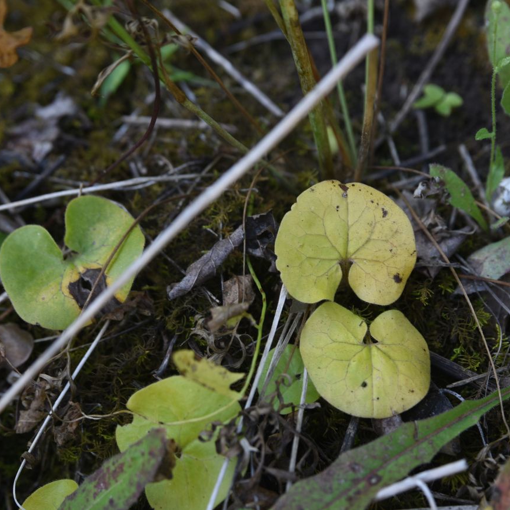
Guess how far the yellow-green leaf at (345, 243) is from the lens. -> Around 16.9 centimetres.
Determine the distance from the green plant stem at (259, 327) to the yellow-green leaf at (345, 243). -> Around 3.1 centimetres.
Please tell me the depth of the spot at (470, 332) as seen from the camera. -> Around 17.7 centimetres.
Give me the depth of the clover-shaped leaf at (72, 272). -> Around 18.0 centimetres.
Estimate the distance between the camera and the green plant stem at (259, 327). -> Around 16.2 centimetres.
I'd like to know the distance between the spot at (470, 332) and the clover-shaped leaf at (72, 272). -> Around 10.9 centimetres.
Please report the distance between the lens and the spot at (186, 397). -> Around 15.6 centimetres.
